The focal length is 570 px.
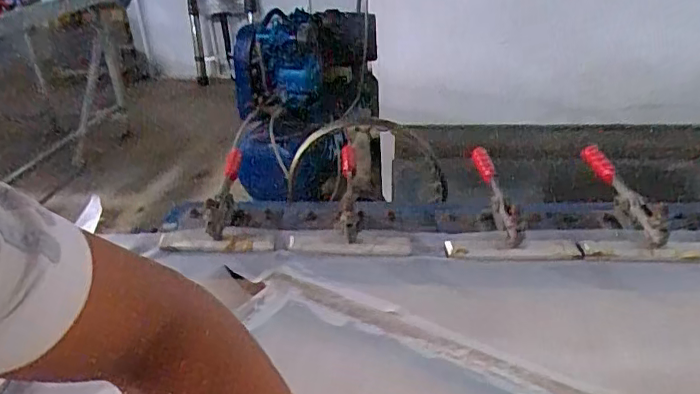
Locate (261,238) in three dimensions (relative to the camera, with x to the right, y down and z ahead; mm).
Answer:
(-111, 52, 716)

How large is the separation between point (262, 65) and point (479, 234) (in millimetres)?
1482

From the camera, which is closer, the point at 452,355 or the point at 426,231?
the point at 452,355

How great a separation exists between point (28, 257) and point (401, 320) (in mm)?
400

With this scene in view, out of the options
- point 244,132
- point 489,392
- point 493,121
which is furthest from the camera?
point 244,132

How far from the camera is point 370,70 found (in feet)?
6.689

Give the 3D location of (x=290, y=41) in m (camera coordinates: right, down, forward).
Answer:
(-0.189, -0.493, 1.819)

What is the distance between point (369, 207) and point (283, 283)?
0.215m

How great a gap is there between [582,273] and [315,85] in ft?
4.282

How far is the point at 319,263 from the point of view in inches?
26.61

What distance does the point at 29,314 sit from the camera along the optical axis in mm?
247

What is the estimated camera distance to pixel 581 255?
26.07 inches

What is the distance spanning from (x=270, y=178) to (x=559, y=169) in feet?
3.081

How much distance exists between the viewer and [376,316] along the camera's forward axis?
59.0 cm

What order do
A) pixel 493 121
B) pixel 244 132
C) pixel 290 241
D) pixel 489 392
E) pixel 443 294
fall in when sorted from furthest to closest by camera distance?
pixel 244 132
pixel 493 121
pixel 290 241
pixel 443 294
pixel 489 392

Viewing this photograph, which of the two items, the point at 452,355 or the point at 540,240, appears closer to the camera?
the point at 452,355

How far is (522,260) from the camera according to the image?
2.181 feet

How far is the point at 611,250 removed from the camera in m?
0.658

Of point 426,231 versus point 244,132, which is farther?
point 244,132

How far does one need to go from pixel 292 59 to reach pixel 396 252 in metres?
1.314

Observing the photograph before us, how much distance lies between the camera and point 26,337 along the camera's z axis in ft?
0.811

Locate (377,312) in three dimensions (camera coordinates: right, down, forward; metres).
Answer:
(0.029, 0.120, 0.595)

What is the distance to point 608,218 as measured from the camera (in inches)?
27.97
